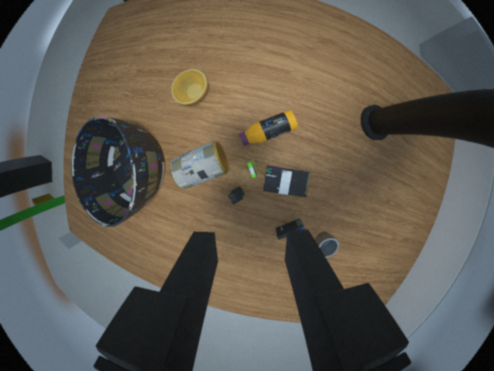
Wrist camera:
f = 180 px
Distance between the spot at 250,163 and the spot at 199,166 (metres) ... 0.099
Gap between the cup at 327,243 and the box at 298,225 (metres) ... 0.057
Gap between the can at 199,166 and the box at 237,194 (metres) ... 0.040
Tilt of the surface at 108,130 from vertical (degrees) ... 8
